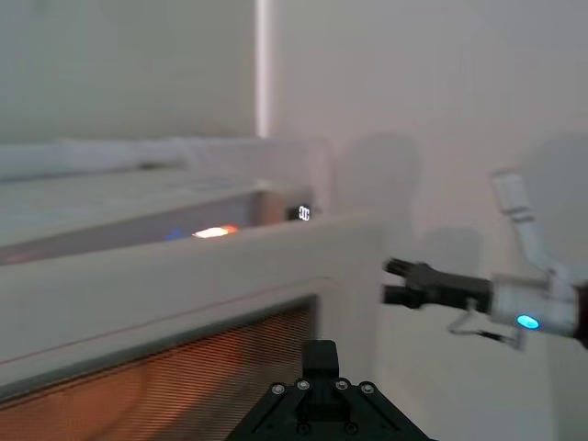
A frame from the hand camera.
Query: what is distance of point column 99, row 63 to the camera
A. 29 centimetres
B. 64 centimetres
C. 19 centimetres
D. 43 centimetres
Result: B
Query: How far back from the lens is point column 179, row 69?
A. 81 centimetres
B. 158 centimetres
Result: A
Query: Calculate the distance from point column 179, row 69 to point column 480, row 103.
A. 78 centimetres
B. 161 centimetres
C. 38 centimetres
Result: A
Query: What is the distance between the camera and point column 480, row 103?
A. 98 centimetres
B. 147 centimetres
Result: A
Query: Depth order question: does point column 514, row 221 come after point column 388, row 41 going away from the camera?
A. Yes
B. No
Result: B
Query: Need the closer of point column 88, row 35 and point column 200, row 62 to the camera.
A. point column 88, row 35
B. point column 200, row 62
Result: A
